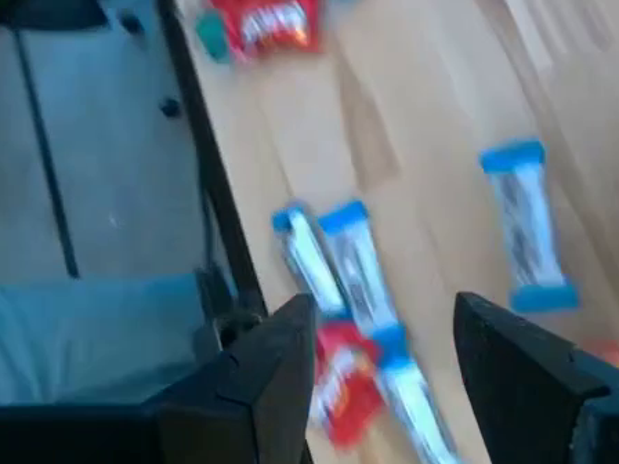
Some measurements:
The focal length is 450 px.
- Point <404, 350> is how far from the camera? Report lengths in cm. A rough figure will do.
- Roughly 27 centimeters from the viewpoint.
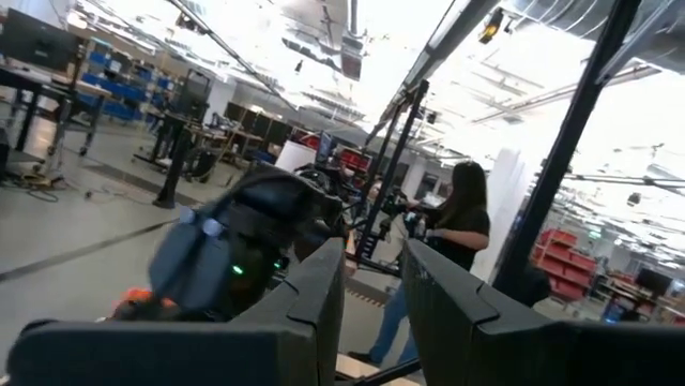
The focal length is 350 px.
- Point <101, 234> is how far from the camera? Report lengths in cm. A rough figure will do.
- Roughly 304 centimeters from the viewpoint.
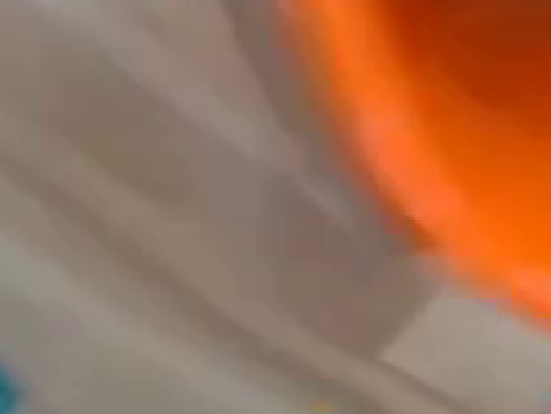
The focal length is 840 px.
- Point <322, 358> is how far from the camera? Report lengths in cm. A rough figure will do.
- Roughly 29 centimeters from the viewpoint.
